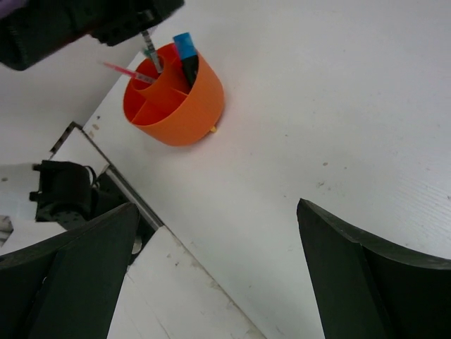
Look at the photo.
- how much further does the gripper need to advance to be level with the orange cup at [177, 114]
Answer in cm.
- ~22.2 centimeters
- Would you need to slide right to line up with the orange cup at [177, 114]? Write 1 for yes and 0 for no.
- 0
